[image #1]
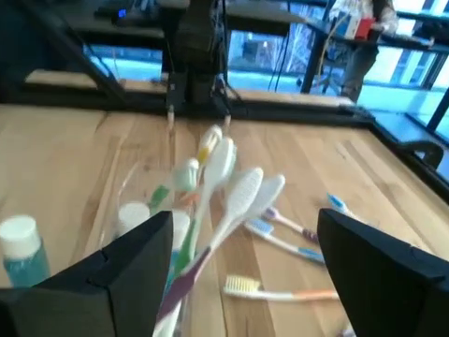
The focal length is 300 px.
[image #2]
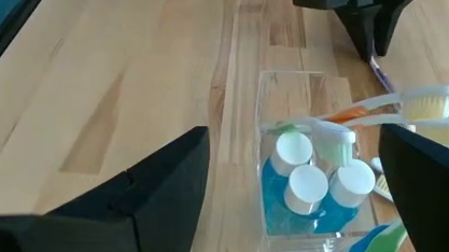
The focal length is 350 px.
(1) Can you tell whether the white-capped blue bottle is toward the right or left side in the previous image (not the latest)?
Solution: left
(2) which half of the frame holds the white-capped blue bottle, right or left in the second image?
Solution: right
